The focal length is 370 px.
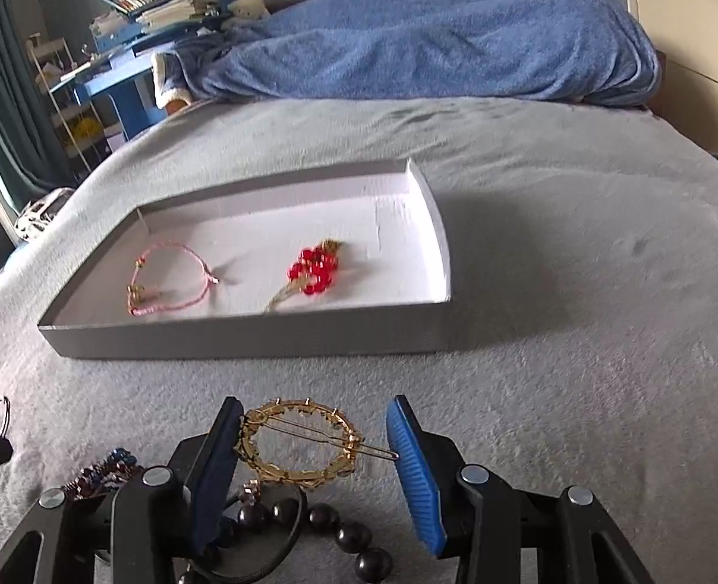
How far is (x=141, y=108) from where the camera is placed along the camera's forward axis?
156.2 cm

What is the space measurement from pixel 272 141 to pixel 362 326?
1.526 ft

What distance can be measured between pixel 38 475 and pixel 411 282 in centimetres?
27.9

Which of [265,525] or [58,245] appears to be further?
[58,245]

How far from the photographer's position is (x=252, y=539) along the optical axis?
12.4cm

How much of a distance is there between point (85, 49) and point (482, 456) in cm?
239.6

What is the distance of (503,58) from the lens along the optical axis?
2.272ft

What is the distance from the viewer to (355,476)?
148 mm

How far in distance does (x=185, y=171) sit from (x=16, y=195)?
1.636m

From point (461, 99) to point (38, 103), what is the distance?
2101 millimetres

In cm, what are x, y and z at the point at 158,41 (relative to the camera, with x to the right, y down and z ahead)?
(-73.0, -100.5, 101.8)

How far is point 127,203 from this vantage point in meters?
0.452

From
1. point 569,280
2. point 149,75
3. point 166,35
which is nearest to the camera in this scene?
point 569,280

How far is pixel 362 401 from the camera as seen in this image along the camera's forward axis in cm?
17.7

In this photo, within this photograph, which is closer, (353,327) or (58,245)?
(353,327)

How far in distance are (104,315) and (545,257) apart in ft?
1.167

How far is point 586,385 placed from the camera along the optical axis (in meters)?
0.165

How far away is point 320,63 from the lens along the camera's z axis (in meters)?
0.811

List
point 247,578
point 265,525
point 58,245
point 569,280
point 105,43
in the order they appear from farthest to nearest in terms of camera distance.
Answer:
point 105,43
point 58,245
point 569,280
point 265,525
point 247,578

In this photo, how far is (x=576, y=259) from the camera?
244 millimetres

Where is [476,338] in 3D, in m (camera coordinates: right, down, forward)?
(0.068, 0.025, 0.200)

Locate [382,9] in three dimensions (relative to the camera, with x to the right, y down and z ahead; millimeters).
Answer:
(99, -826, 837)

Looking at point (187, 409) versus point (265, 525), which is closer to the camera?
point (265, 525)
